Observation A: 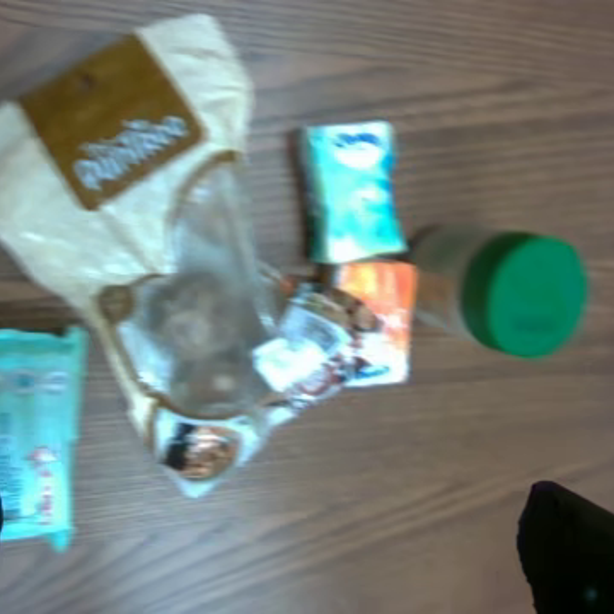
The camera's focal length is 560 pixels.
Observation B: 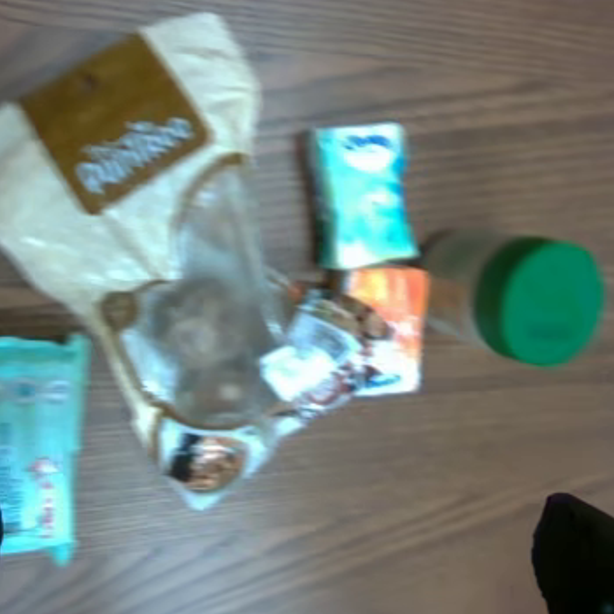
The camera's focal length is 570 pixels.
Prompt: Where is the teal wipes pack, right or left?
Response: left

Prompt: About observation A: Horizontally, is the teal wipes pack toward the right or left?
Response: left

